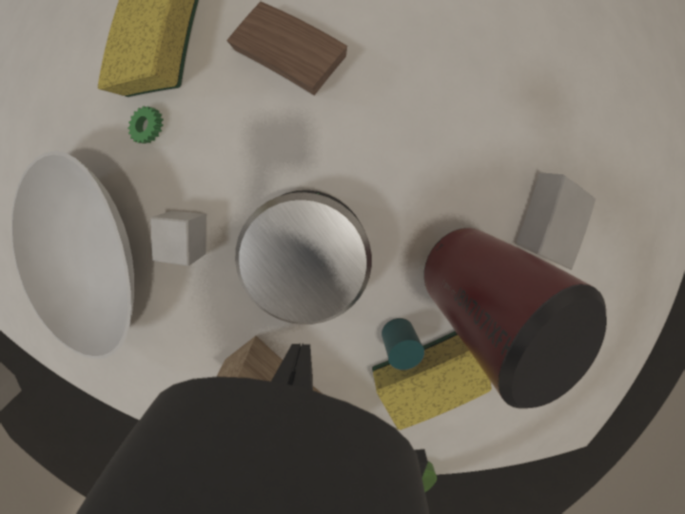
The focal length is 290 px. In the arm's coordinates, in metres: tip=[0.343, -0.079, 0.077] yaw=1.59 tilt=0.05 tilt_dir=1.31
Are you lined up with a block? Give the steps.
Block: pixel (288, 47)
Going straight down, the gripper lands at: (310, 308)
Error right in the image ≈ -0.013 m
Error up in the image ≈ 0.165 m
Image right, in the arm's axes = (cos(yaw), sin(yaw)) = (cos(1.59), sin(1.59)) = (-0.019, 1.000)
Image up, in the arm's axes = (-sin(yaw), cos(yaw)) = (-1.000, -0.019)
Move = error right * image right + error up * image up = -0.013 * (-0.019, 1.000) + 0.165 * (-1.000, -0.019) = (-0.165, -0.016) m
New position = tip + move = (0.343, -0.079) + (-0.165, -0.016) = (0.178, -0.095) m
Length of the move = sqrt((-0.165)^2 + (-0.016)^2) = 0.166 m
Lined up (within 0.02 m)? 0.166 >= 0.02, so no
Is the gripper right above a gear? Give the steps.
Gear: pixel (139, 125)
Going straight down, the gripper lands at: (310, 308)
Error right in the image ≈ -0.134 m
Error up in the image ≈ 0.131 m
Image right, in the arm's axes = (cos(yaw), sin(yaw)) = (cos(1.59), sin(1.59)) = (-0.019, 1.000)
Image up, in the arm's axes = (-sin(yaw), cos(yaw)) = (-1.000, -0.019)
Move = error right * image right + error up * image up = -0.134 * (-0.019, 1.000) + 0.131 * (-1.000, -0.019) = (-0.128, -0.136) m
New position = tip + move = (0.343, -0.079) + (-0.128, -0.136) = (0.215, -0.215) m
Length of the move = sqrt((-0.128)^2 + (-0.136)^2) = 0.187 m
Lined up (within 0.02 m)? 0.187 >= 0.02, so no
